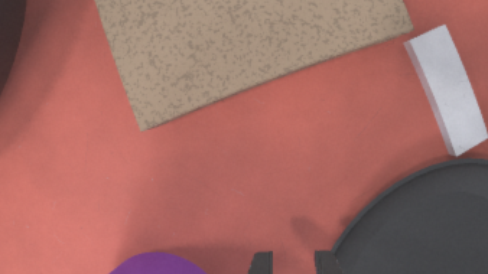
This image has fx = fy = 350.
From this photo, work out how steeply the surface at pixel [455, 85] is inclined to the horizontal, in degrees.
0°
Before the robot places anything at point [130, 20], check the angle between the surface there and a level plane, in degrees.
0°
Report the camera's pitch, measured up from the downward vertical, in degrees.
7°
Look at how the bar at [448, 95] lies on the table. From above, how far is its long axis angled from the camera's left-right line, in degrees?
63°
